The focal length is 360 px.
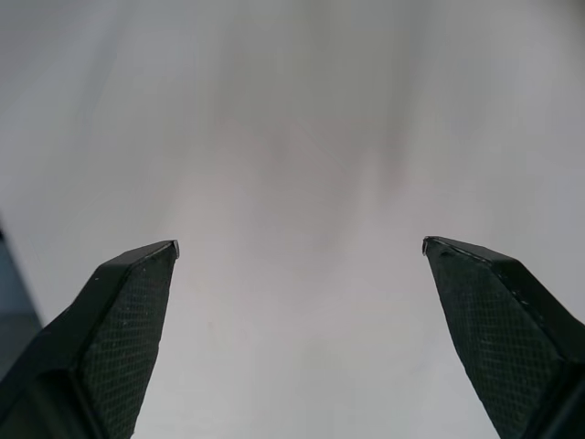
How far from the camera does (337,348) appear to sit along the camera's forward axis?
0.136 meters

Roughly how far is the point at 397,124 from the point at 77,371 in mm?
154

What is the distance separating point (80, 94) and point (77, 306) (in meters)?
0.142

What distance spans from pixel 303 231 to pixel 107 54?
0.423 ft

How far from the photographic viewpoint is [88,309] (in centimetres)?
6.2

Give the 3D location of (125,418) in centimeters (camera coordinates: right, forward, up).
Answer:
(-3.1, 6.8, -3.8)

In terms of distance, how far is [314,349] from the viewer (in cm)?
13.6

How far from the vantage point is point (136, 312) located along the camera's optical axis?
0.073 metres

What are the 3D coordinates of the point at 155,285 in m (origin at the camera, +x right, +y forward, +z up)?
(-0.031, 0.085, -0.016)

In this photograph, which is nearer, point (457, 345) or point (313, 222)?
point (457, 345)

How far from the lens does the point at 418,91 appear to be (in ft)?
0.556

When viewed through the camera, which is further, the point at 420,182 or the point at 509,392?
the point at 420,182

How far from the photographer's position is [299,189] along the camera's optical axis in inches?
6.24

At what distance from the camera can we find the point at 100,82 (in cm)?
17.0

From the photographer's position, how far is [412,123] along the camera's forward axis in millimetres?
166

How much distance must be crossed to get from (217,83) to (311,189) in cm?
6.8

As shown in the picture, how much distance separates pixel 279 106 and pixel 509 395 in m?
0.140

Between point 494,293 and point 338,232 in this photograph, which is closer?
point 494,293

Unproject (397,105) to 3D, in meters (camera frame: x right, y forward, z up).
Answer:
(0.051, 0.168, 0.053)

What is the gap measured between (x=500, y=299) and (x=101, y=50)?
0.638 feet

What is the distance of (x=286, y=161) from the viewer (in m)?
0.162
